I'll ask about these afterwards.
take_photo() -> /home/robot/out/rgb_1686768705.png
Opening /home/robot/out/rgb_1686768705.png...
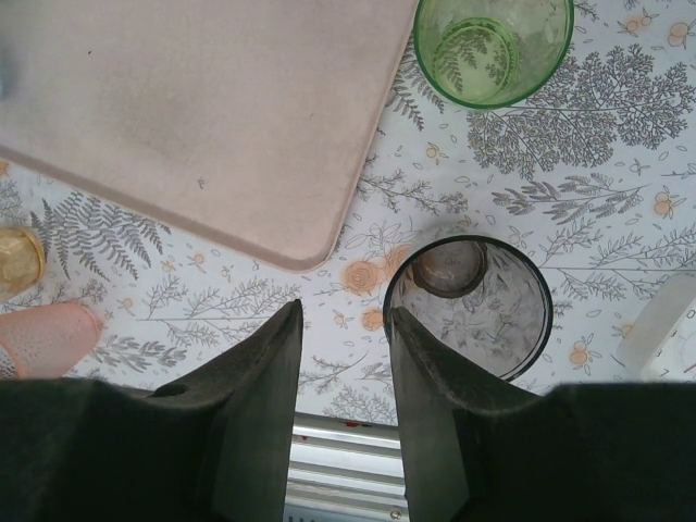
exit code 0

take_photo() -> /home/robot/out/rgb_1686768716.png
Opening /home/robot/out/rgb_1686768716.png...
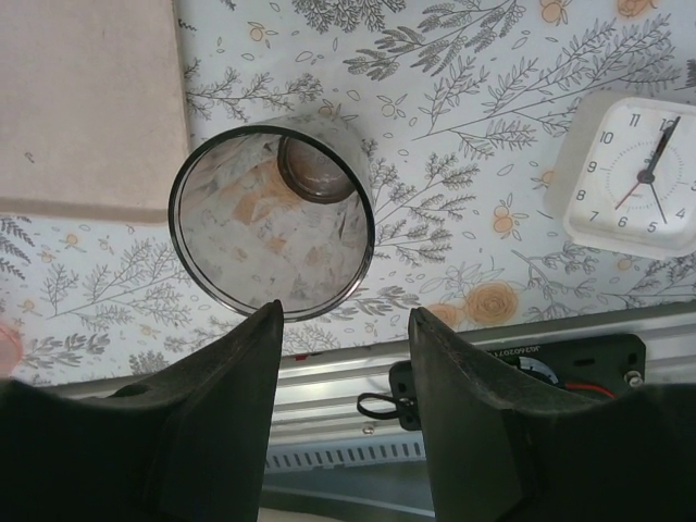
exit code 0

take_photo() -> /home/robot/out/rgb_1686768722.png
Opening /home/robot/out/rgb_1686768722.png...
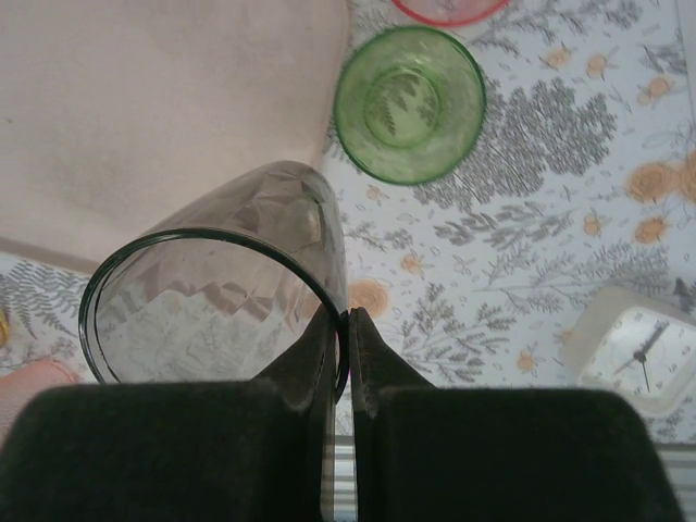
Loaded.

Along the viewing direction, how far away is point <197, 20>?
30.4 cm
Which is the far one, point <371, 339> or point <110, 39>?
point <110, 39>
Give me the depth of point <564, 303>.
36.0 cm
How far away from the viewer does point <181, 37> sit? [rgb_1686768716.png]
26.7 cm
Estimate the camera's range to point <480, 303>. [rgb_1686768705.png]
35.2 cm
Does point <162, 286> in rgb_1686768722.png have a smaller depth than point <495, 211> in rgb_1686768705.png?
yes
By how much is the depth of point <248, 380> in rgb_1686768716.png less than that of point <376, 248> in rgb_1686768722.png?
25.7 cm
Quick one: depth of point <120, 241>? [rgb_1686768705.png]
39.1 cm
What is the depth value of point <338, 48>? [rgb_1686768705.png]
32.3 cm
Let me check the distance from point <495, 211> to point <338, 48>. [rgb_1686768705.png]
17.4 cm
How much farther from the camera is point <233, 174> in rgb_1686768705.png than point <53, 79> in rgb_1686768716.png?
7.3 cm
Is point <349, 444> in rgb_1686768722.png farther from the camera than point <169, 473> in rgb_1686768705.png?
yes
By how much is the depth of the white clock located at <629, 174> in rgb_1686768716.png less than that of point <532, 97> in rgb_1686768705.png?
6.3 cm
